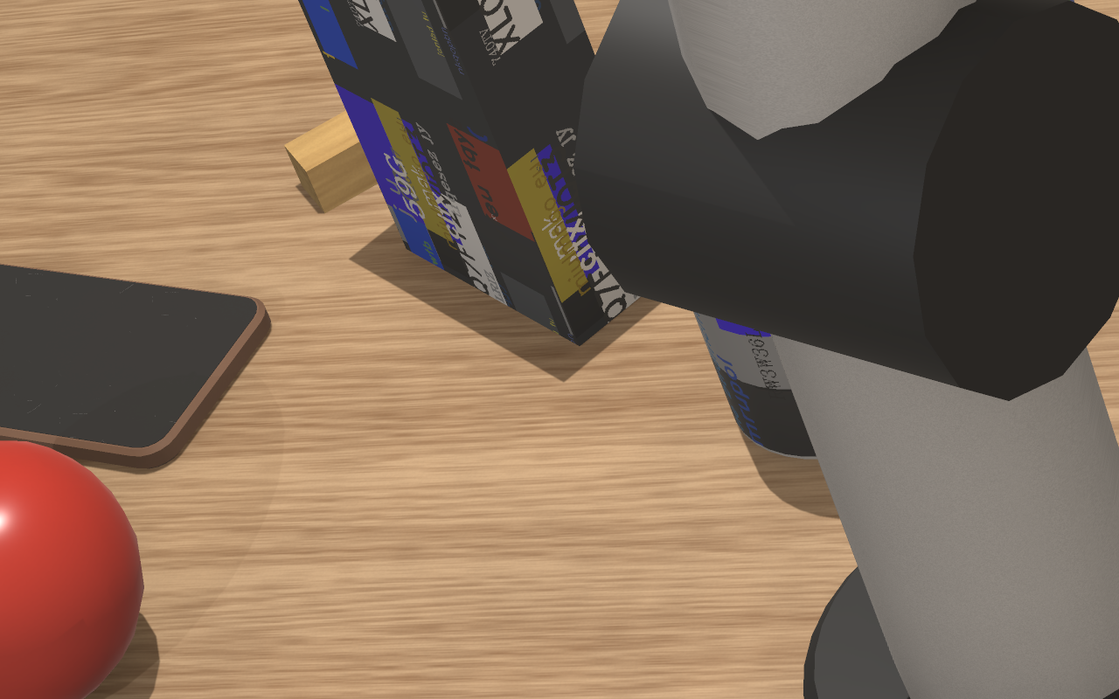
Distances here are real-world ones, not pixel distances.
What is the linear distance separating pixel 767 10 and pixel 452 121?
0.323 m

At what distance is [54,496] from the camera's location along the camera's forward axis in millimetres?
1287

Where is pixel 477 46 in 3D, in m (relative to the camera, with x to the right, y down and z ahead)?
(-0.023, -0.084, 1.305)

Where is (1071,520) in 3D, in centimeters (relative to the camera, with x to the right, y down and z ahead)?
(12.1, 4.0, 111.8)

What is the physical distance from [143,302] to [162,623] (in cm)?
13.8

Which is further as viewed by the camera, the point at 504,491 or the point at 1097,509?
the point at 504,491

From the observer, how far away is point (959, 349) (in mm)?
1041

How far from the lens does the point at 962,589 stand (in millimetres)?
1122

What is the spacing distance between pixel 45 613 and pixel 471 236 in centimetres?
18.6

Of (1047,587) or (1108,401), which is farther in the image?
(1108,401)

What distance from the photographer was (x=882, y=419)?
1090 millimetres

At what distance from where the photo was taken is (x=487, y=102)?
1.315 metres

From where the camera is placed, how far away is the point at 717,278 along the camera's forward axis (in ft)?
3.500

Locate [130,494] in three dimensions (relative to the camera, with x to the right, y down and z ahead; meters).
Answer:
(-0.125, 0.043, 1.384)

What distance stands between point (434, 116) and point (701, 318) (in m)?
0.112

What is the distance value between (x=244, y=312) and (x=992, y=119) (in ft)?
1.424

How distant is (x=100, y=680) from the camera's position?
1.303 meters

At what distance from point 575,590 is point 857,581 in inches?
4.36

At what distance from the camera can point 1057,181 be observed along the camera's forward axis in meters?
1.055

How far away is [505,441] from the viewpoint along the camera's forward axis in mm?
1350

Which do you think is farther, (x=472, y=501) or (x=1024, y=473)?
(x=472, y=501)
